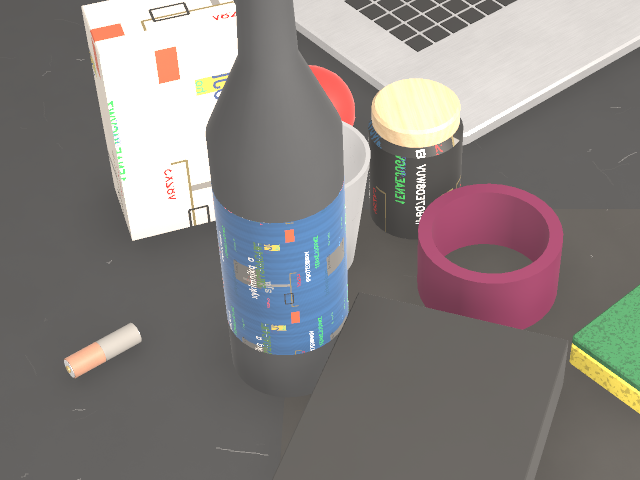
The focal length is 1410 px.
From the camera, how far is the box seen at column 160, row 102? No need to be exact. about 918 millimetres
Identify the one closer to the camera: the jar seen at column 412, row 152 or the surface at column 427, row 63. the jar seen at column 412, row 152
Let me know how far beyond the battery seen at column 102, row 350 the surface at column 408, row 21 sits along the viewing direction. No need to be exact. about 246 millimetres
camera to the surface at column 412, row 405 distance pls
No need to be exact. about 821 millimetres
